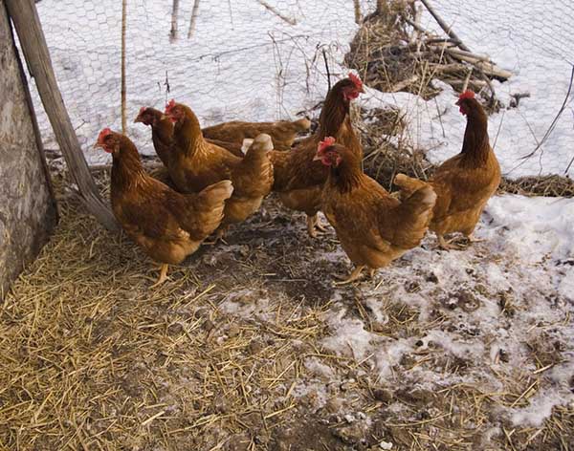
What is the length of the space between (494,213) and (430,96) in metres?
1.43

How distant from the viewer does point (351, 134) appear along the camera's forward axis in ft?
10.6

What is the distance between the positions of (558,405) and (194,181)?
86.3 inches

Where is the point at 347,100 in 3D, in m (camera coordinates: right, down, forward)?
(0.35, -0.72, 3.11)

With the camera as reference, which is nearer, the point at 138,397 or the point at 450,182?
the point at 138,397

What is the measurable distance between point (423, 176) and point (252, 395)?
6.73 ft

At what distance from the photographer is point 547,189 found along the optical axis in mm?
3658

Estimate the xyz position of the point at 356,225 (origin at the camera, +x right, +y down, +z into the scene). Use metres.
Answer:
(0.36, 0.00, 2.80)

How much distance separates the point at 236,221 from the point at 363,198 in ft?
2.74

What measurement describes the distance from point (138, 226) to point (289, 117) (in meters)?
1.81

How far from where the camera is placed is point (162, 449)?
222 centimetres

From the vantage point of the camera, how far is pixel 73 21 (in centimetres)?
534

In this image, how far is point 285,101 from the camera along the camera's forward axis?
4.46 metres

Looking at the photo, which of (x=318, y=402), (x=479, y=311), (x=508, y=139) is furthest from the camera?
(x=508, y=139)

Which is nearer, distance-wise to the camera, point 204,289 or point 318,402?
point 318,402

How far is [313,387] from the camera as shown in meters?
2.49

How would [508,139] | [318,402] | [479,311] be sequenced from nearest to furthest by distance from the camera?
[318,402]
[479,311]
[508,139]

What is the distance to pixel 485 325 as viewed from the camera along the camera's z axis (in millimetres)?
2783

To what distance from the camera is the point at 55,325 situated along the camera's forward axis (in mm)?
2828

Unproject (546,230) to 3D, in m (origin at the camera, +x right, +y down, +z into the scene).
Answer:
(1.60, 0.03, 3.32)

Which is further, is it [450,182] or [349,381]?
[450,182]

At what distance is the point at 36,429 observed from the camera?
2312 mm

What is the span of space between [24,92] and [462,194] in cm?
249
